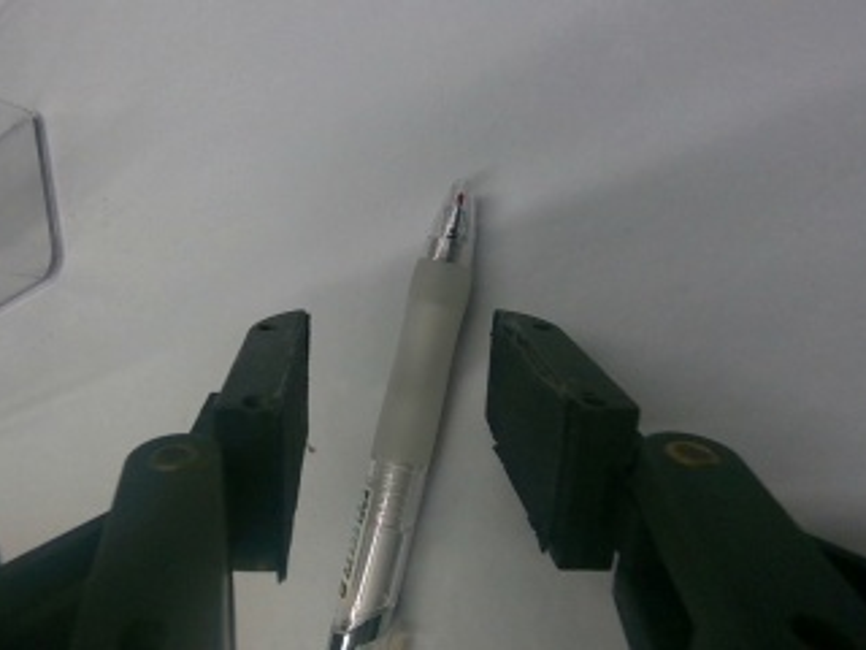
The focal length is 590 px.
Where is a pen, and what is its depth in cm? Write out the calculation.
Position in the image: (434, 304)
Endpoints: (383, 412), (435, 425)
Size in the image = sqrt((435 - 383)**2 + (425 - 412)**2) = 54 px
Real size ~ 1.1 cm
Distance = focal length * real size / size in the image = 590 * 1.1 / 54 = 12.0 cm
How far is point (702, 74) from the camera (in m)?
0.100
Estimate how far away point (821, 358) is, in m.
0.090
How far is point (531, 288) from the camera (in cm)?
11.3
